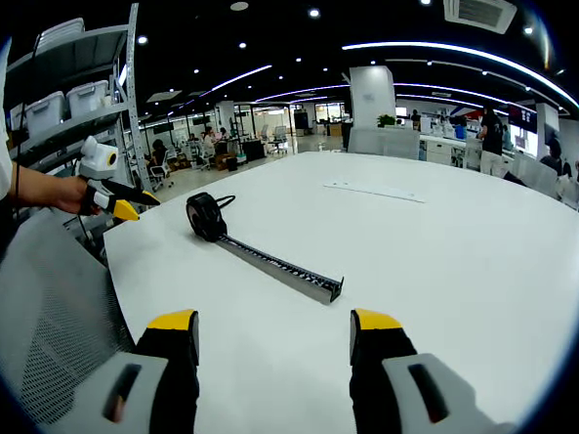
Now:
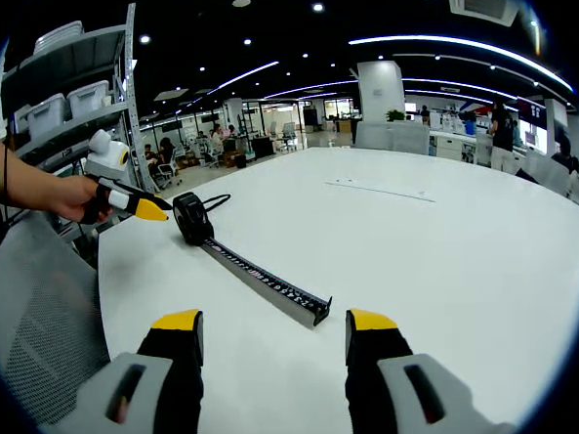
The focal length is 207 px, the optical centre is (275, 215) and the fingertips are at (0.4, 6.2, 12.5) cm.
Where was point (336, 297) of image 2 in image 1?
[346, 278]
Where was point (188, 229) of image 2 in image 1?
[202, 226]
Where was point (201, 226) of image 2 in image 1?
[215, 223]
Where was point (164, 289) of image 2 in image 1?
[182, 284]
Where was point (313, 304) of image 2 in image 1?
[328, 284]
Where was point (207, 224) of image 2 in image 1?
[221, 222]
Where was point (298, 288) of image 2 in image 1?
[313, 273]
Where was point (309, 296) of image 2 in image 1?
[323, 279]
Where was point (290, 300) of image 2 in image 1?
[308, 283]
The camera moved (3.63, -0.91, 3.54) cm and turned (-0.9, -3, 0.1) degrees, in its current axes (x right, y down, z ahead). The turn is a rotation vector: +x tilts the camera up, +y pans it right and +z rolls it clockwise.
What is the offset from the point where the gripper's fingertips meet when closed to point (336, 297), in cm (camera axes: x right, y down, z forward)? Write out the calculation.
Match in image 1: (346, 278)
Lens distortion: too large to triangulate
Depth by eye ~ 20.1 cm
Right of the camera ~ 6.4 cm
Down from the camera ~ 8.7 cm
Offset = (right, down, depth) - fingertips = (6.4, 8.7, 20.1) - (0.4, 6.2, 12.5) = (6.0, 2.5, 7.6) cm
Between the fingers? no
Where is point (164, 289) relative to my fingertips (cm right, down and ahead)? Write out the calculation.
Match in image 1: (182, 284)
Lens distortion: too large to triangulate
Depth by eye ~ 24.3 cm
Right of the camera ~ -15.3 cm
Down from the camera ~ 10.2 cm
Offset = (right, down, depth) - fingertips = (-15.3, 10.2, 24.3) - (0.4, 6.2, 12.5) = (-15.7, 4.0, 11.8) cm
Between the fingers? no
